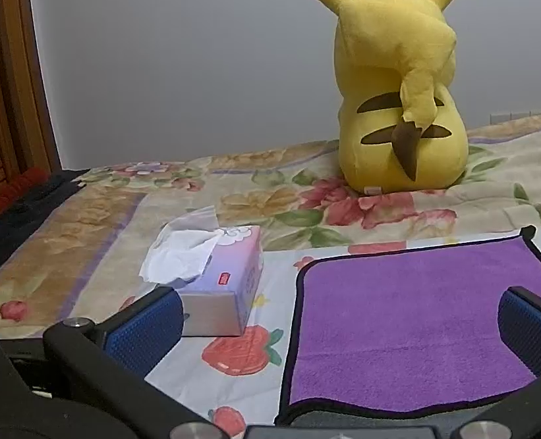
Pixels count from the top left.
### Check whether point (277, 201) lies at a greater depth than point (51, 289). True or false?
true

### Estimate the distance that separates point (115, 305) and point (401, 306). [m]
0.360 m

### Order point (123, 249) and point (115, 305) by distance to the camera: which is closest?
point (115, 305)

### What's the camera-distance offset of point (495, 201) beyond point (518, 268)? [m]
0.228 m

